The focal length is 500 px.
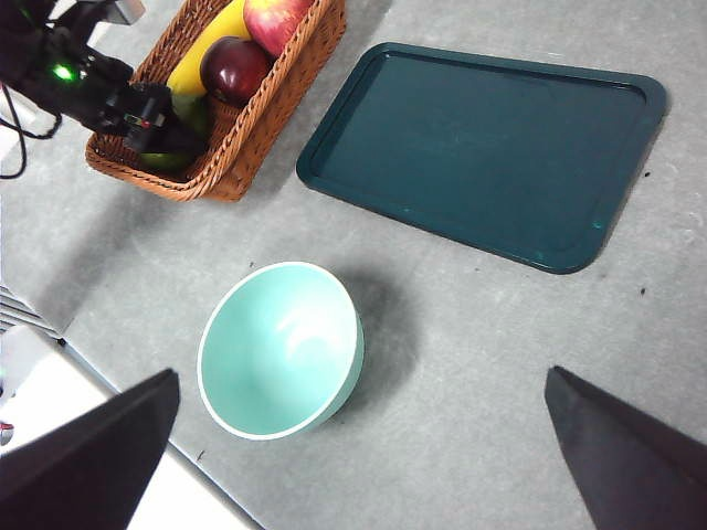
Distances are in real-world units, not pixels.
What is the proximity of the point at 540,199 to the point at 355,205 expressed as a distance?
0.487 ft

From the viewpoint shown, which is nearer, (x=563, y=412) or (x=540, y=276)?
(x=563, y=412)

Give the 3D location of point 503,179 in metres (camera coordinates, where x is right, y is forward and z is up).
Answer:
(0.105, 0.374, 0.063)

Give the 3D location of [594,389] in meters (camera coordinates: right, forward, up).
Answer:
(0.049, 0.106, -0.027)

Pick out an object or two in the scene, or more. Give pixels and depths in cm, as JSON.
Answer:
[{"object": "dark green tray", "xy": [487, 156], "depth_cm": 38.7}, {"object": "avocado", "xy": [166, 162], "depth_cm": 48.7}]

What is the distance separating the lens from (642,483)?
0.087 metres

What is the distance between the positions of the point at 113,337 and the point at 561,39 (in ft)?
1.547

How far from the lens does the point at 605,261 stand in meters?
0.324

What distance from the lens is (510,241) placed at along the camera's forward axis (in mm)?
351

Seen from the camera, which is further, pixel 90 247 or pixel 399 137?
pixel 90 247

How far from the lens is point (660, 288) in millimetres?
305

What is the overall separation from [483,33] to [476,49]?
0.017 m

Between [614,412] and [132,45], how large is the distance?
29.79 inches

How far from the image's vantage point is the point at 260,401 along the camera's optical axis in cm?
35.2

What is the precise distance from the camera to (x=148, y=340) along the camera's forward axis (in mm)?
448

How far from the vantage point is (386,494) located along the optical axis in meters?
0.317

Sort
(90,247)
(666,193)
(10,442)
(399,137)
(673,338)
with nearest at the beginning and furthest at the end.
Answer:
(673,338) < (666,193) < (399,137) < (10,442) < (90,247)

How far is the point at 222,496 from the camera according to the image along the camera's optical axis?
0.364 metres
